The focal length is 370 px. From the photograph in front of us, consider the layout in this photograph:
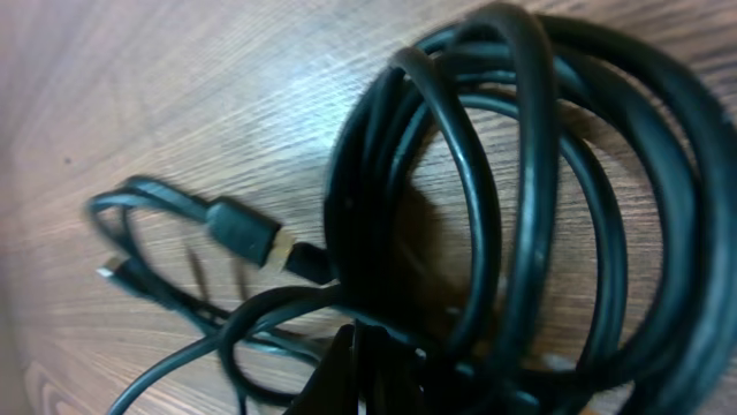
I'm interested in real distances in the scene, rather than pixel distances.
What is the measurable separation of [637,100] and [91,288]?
424mm

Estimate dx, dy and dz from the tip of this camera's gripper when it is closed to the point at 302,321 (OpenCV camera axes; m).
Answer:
(-0.029, 0.018, 0.079)

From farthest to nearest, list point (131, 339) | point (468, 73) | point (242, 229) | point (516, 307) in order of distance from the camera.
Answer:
point (131, 339), point (242, 229), point (468, 73), point (516, 307)

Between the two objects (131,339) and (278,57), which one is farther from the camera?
(131,339)

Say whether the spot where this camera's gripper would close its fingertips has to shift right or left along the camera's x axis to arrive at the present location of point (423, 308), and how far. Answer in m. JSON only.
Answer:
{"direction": "right", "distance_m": 0.021}

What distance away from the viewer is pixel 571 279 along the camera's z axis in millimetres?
103

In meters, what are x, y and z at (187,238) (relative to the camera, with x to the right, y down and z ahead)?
(-0.107, 0.019, 0.225)

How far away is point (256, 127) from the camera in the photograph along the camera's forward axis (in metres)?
0.171

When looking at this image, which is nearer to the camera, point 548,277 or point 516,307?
point 516,307

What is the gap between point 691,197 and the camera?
0.203 ft

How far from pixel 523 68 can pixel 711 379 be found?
62 millimetres

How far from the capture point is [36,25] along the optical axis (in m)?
0.318

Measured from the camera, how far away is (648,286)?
9.3 centimetres

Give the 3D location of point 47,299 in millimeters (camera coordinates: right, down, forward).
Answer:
(-385, 112, 449)

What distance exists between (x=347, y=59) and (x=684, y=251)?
113 mm

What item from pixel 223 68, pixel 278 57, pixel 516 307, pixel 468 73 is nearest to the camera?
pixel 516 307

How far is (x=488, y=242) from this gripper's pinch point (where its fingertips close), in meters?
0.042

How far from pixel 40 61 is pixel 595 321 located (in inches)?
17.47

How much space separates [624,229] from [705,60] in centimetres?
4.1

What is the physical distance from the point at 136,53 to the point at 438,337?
235 mm

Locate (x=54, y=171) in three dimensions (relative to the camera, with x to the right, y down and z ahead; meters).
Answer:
(-0.297, -0.034, 0.354)

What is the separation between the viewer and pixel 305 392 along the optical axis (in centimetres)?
6.1

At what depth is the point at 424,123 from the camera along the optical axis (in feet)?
0.371

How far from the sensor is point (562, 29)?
8.3 centimetres

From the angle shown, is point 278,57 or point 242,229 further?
point 278,57

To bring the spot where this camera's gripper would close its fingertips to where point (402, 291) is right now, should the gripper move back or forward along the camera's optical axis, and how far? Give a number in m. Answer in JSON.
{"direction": "forward", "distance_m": 0.043}

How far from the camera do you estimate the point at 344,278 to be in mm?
123
